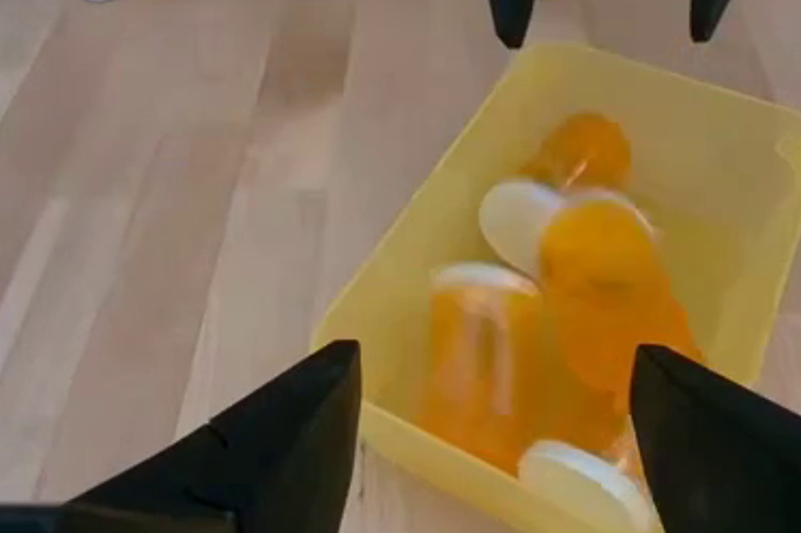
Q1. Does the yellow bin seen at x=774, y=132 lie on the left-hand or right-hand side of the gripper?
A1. Right.

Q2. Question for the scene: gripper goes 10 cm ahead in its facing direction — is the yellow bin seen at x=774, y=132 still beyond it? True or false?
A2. True.

